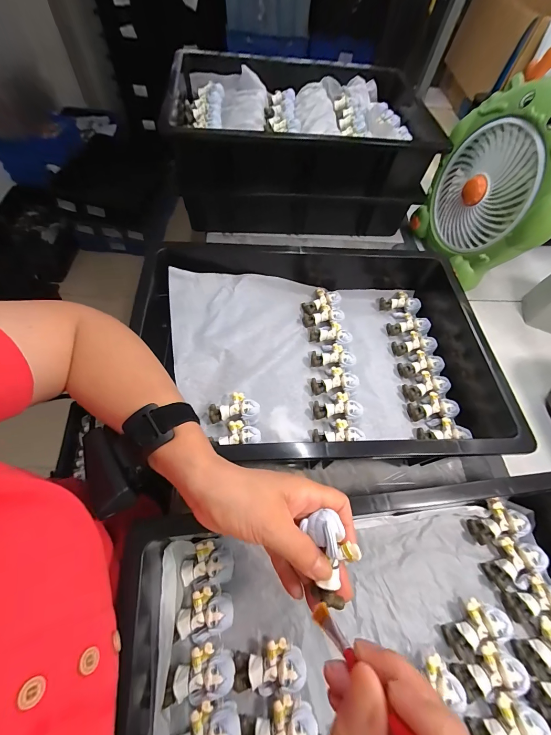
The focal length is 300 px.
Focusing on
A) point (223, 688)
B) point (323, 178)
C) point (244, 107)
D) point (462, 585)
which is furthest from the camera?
point (244, 107)

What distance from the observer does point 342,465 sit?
1.254 feet

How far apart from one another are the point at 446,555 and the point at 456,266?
1.472 feet

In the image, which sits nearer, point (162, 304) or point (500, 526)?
point (500, 526)

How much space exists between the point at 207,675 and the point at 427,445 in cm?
28.5

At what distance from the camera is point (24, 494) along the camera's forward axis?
0.593 ft

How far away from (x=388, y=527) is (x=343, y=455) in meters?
0.125

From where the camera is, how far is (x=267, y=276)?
0.479m

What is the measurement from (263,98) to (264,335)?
0.515 metres

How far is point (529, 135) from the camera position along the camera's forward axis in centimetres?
39.2

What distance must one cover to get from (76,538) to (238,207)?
21.82 inches

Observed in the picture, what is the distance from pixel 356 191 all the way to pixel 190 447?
50.8cm

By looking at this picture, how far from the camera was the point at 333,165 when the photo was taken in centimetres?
47.5

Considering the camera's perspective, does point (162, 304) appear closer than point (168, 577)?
No

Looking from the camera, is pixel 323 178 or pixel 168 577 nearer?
pixel 168 577

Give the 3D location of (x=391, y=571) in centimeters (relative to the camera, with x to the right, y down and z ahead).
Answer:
(12.6, 22.0, 32.5)

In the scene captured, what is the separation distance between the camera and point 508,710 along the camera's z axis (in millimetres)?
266

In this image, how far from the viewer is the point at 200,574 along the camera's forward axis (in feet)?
0.968

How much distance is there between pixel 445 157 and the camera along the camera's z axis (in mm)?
512

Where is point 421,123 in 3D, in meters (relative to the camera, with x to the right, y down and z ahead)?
(0.279, -0.467, 0.574)

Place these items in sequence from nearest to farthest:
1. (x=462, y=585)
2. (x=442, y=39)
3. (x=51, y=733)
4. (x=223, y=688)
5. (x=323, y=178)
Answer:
1. (x=51, y=733)
2. (x=223, y=688)
3. (x=462, y=585)
4. (x=323, y=178)
5. (x=442, y=39)

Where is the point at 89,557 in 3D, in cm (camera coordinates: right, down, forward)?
(-12.7, 12.9, 20.4)

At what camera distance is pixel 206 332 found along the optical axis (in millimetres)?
397
